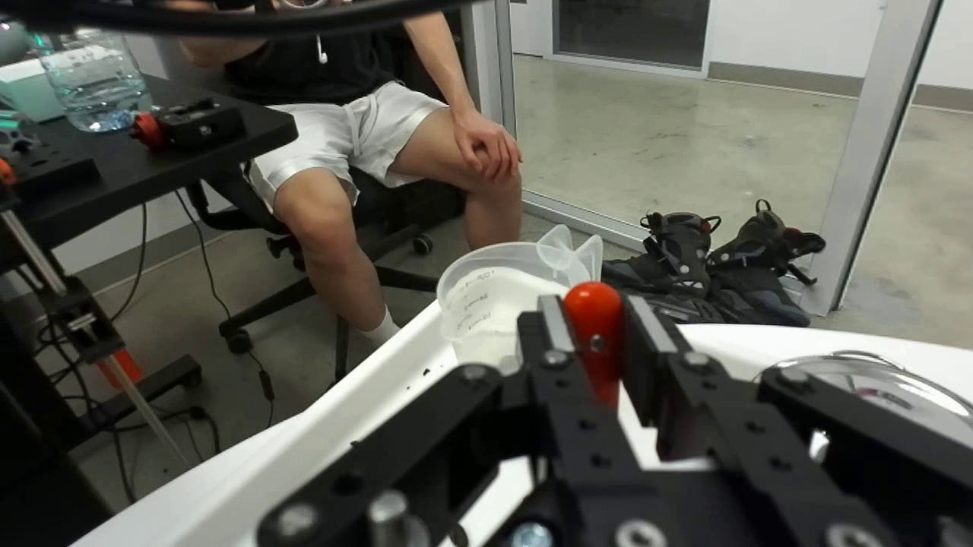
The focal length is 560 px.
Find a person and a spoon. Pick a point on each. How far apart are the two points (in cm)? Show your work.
Person: at (396, 125), depth: about 111.5 cm
Spoon: at (596, 326), depth: about 16.0 cm
Difference in the image plane: about 37.4 cm
Depth difference = 111.5 - 16.0 = 95.5 cm
Straight-line distance = sqrt(difference in the image plane^2 + depth difference^2) = sqrt(37.4^2 + 95.5^2) = 102.6 cm
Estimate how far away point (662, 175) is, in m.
2.12
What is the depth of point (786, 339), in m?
0.37
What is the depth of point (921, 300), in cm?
147.9
